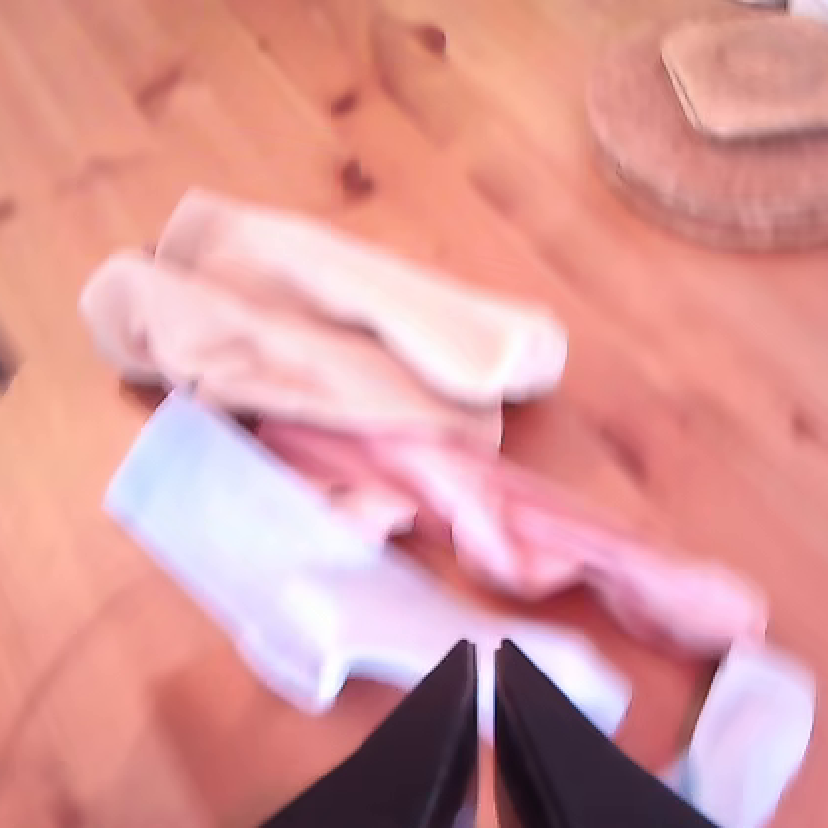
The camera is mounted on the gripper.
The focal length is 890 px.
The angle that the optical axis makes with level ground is 53°.
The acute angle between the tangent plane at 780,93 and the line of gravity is 88°.
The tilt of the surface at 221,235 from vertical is 76°.
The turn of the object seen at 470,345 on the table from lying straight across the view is 32°.
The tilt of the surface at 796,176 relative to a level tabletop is 13°.
